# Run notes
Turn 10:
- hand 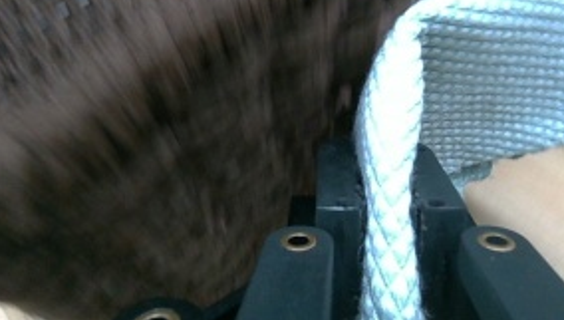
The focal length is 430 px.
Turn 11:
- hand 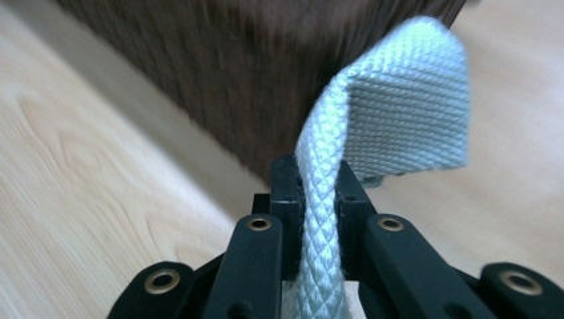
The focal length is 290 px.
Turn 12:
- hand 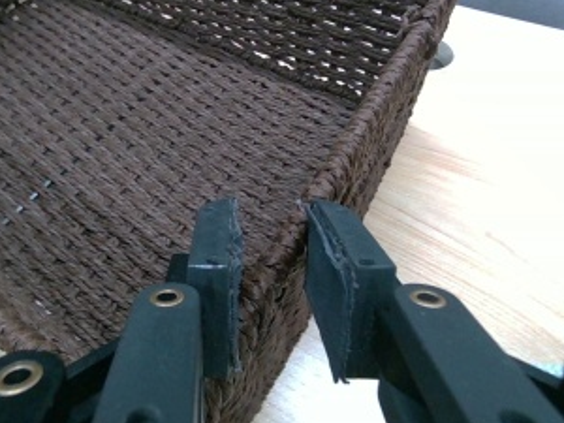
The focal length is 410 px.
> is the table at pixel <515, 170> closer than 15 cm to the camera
no
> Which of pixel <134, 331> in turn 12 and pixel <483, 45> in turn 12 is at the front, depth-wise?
pixel <134, 331> in turn 12
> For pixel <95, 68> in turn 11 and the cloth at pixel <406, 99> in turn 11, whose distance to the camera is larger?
pixel <95, 68> in turn 11
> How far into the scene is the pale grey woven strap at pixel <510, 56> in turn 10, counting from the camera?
9.8 cm
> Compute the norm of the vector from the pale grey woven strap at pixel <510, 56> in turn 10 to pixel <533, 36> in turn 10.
0.7 cm
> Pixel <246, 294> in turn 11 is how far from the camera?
5.0 cm
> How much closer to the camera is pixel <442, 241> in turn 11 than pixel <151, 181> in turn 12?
7.4 cm
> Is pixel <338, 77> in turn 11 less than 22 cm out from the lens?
yes
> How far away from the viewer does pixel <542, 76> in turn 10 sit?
10.6 cm
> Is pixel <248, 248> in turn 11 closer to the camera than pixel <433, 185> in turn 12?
yes
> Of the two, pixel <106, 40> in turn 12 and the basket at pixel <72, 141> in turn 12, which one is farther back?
pixel <106, 40> in turn 12
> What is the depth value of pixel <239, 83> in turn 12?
30.3 cm
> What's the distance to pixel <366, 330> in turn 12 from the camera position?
7.8 cm
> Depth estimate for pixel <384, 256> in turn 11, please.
6.1 cm
